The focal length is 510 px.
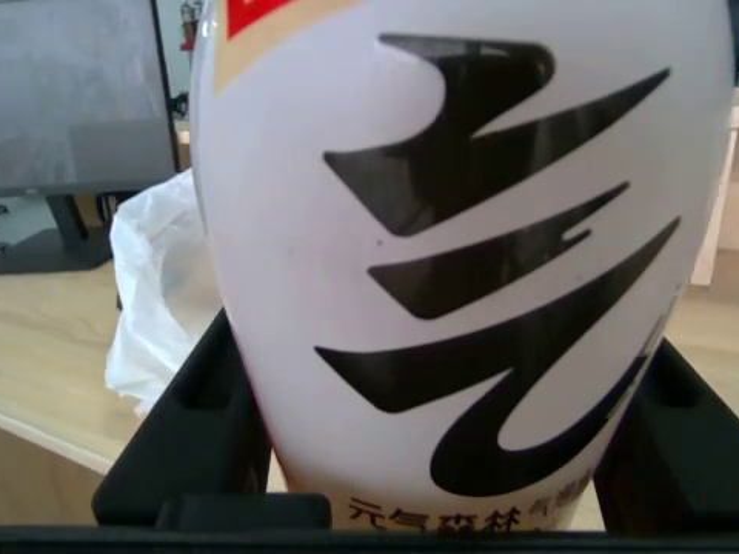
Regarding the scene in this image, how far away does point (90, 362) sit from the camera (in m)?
0.524

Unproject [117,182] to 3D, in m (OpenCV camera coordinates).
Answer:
(-0.386, -0.146, 0.784)

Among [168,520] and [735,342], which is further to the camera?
[735,342]

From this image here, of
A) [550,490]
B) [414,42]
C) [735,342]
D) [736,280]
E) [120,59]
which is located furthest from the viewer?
[120,59]

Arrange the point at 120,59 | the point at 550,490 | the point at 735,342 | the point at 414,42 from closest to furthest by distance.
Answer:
the point at 414,42, the point at 550,490, the point at 735,342, the point at 120,59

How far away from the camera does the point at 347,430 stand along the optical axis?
0.238ft

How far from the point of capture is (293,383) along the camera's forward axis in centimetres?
7.2

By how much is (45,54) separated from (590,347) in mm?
933

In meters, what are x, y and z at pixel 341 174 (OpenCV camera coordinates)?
(-0.003, -0.011, 0.054)

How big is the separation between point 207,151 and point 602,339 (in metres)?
0.056

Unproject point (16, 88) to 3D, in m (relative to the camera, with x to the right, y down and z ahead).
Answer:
(-0.541, -0.290, 0.784)

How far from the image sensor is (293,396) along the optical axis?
0.243 feet

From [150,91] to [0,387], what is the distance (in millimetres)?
454

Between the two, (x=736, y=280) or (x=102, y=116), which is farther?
(x=102, y=116)

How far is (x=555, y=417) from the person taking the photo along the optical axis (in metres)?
0.069

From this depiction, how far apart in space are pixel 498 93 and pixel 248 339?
4.8 centimetres

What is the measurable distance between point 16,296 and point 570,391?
2.741 feet

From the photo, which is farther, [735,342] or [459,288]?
[735,342]

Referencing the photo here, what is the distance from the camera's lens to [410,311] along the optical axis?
0.060 meters

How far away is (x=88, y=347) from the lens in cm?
55.3

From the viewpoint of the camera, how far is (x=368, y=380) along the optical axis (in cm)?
6.6

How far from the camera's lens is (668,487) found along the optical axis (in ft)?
0.223

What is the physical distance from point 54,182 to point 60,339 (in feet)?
1.134
